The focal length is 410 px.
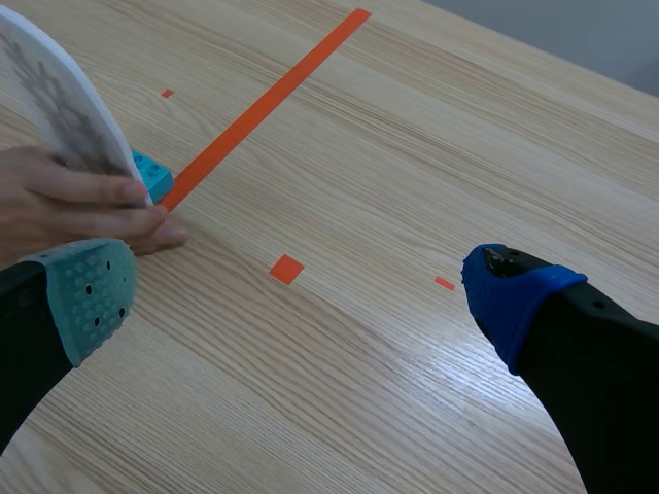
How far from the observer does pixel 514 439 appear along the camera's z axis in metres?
0.26

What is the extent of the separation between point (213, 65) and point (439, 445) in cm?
39.0

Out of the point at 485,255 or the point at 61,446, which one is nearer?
the point at 485,255

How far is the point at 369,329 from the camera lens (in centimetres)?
28.8

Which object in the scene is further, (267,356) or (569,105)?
(569,105)

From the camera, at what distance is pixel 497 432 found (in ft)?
0.86

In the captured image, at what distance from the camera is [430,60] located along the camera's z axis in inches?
17.06

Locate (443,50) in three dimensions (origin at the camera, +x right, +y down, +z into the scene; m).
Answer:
(0.119, -0.215, 0.443)

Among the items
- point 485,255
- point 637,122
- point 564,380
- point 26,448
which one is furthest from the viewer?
point 637,122

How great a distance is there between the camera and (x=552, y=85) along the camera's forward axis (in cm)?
42.9

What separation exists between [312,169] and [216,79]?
0.14 metres

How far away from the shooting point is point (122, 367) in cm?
26.1

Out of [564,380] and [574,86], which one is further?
[574,86]

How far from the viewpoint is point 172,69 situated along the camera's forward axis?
0.39 meters

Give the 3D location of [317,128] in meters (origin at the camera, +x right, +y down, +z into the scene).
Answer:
(-0.017, -0.108, 0.374)

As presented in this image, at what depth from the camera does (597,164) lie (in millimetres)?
381

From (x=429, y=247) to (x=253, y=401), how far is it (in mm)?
174

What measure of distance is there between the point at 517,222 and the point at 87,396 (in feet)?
1.13

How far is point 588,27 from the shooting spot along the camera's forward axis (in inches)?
30.41

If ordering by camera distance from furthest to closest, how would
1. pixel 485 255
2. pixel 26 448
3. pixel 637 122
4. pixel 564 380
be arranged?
pixel 637 122 → pixel 26 448 → pixel 485 255 → pixel 564 380

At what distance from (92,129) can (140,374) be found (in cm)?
15.5

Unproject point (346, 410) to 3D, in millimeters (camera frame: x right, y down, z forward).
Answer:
(7, 108, 261)

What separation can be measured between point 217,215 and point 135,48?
0.728 feet
